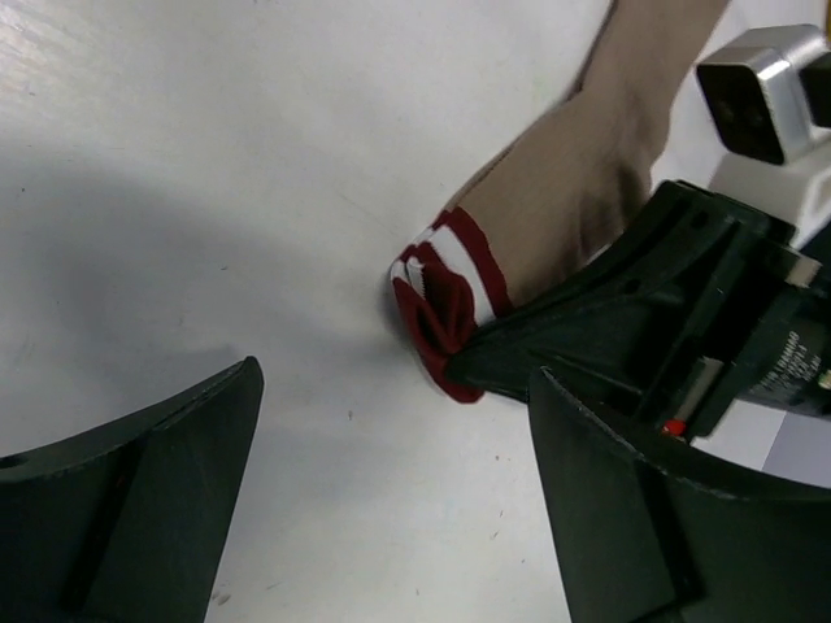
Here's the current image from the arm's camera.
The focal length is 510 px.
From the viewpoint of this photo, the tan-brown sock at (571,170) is 10 inches away.
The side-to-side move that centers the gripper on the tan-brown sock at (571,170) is 3 inches right.
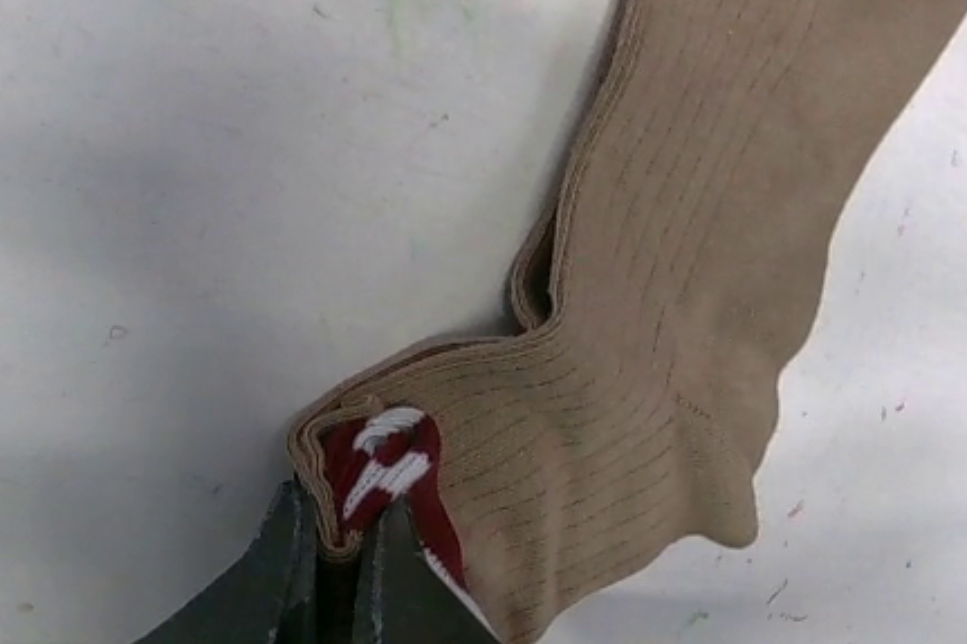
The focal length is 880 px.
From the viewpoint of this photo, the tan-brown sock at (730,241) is 7 inches away.
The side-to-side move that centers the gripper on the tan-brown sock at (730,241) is 3 inches right.
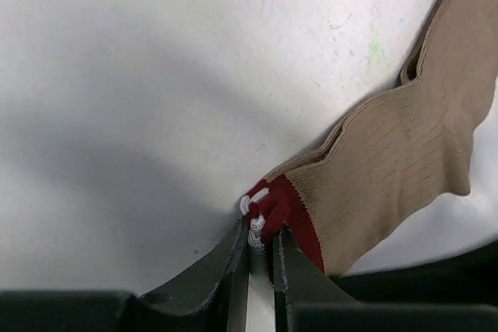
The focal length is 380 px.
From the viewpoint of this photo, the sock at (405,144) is 8 inches away.
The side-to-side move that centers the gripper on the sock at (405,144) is 3 inches right.
